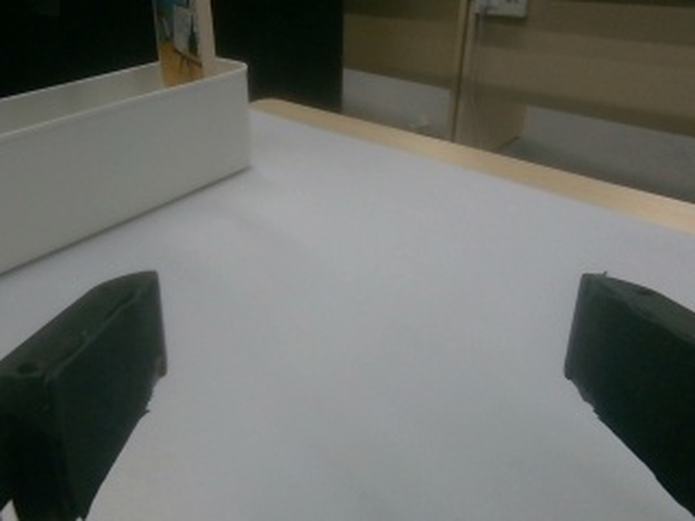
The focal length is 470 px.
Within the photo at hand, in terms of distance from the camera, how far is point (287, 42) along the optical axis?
4.276 feet

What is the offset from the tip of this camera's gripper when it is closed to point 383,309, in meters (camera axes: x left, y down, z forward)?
(-0.019, 0.021, 0.176)

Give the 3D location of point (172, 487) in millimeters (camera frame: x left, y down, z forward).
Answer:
(75, 97, 196)

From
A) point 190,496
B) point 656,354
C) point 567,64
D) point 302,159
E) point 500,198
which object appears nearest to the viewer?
point 656,354

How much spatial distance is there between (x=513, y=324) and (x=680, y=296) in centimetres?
10.8

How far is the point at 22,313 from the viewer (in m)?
0.286

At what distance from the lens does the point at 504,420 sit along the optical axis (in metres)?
0.224

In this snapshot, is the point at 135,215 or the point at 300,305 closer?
the point at 300,305

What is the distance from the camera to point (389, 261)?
0.329 meters

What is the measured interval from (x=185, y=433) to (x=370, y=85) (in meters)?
2.272

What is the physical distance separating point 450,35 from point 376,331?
165.9cm

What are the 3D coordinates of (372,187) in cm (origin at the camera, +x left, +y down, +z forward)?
(-2.1, -6.4, 41.9)

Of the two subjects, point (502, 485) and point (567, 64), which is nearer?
point (502, 485)

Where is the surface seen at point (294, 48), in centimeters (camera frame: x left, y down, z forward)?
(15.3, -60.2, 133.1)

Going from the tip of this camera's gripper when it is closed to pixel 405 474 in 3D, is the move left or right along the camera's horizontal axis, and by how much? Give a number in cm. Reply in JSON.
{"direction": "right", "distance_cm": 2.2}

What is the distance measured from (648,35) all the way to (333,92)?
893 millimetres

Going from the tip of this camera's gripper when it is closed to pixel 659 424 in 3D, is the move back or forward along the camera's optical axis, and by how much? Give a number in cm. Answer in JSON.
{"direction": "back", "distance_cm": 3.4}

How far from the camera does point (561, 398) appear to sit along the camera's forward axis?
0.234m

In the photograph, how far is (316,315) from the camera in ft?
0.931

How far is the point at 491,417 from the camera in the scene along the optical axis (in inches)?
8.85

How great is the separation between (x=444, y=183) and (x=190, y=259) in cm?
22.9

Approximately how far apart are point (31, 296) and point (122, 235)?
8.2 cm

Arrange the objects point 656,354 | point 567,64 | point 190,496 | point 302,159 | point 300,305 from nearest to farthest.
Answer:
point 656,354
point 190,496
point 300,305
point 302,159
point 567,64

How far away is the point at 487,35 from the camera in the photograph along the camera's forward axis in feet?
5.250

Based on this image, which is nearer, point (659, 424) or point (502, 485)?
point (659, 424)

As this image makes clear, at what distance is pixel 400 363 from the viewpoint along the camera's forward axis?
25.3 cm

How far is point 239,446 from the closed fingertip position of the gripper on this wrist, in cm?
13.6
